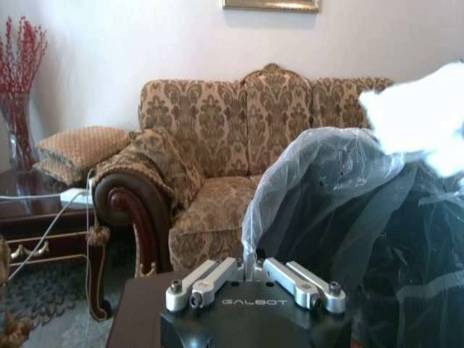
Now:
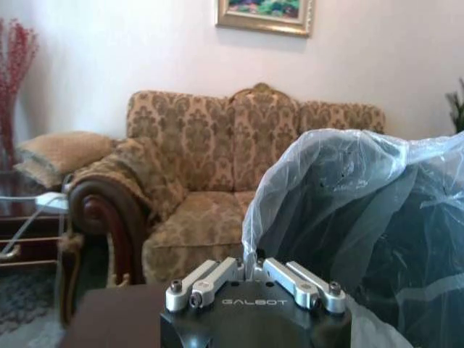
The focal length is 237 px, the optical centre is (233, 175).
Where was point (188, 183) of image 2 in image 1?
[204, 170]
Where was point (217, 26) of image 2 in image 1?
[225, 8]
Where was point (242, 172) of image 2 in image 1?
[257, 155]
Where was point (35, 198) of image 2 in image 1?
[60, 195]
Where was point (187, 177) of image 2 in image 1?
[203, 165]
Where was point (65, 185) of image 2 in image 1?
[88, 180]
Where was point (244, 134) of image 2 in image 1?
[257, 117]
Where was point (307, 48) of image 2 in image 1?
[317, 23]
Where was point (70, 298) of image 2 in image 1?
[99, 290]
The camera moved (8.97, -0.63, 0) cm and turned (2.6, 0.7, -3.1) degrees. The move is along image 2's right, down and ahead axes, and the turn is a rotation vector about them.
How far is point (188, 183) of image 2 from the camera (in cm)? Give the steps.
Same point in image 1: (204, 170)
Lens distortion: small
With the camera's turn undone = (204, 170) rotated by (-2.6, -0.7, 3.1) degrees = (201, 179)
Disparity in x = 201 - 188 = 13 px
Pixels from centre = 201 - 233 = -32 px
Depth = (focal length × move right - pixels from centre × move ahead) / disparity = (237 × 8.97 - (-32) × 0) / 13 = (2125.89 - 0) / 13 = 2125.89 / 13 = 163.5 cm
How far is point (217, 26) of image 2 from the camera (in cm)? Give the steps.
Same point in image 1: (225, 8)
Lens distortion: small, but non-square pixels can throw off triangulation
Depth by eye ≈ 189.3 cm
